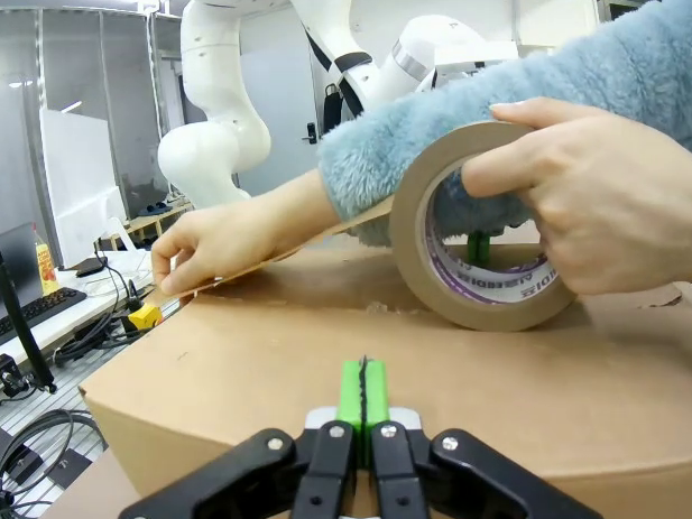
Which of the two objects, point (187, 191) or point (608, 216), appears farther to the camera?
point (187, 191)

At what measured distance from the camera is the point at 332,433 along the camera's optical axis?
4.14 inches

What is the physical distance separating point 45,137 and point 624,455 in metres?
0.96

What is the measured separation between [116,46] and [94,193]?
2.50 metres

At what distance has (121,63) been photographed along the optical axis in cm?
266.4

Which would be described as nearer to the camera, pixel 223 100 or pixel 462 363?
pixel 462 363

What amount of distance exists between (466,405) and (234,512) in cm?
10.3

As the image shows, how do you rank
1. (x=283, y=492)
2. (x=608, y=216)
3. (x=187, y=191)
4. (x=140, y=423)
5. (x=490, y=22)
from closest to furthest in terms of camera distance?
(x=283, y=492)
(x=608, y=216)
(x=140, y=423)
(x=187, y=191)
(x=490, y=22)

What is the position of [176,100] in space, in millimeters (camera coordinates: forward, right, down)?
(3749, -1780, -1695)

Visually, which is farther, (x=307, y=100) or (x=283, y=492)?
(x=307, y=100)

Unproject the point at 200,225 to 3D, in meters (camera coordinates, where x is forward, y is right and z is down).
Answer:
(0.286, -0.109, -0.026)

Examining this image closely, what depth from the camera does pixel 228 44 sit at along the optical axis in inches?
24.29

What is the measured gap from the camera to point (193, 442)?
15.1cm

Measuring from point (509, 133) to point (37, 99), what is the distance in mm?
3070

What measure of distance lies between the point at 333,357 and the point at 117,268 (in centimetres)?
103.1

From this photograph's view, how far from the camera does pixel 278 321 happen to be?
0.788ft

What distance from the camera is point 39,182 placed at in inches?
86.68

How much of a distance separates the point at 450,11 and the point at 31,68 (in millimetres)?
3675

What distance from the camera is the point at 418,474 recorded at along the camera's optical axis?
0.306ft

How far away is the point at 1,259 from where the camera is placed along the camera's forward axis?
0.40 m

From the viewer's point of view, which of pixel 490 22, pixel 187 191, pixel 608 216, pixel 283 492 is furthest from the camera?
pixel 490 22

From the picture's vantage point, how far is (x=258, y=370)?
0.19m

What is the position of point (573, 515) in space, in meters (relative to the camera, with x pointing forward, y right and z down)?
(0.064, 0.050, 0.055)
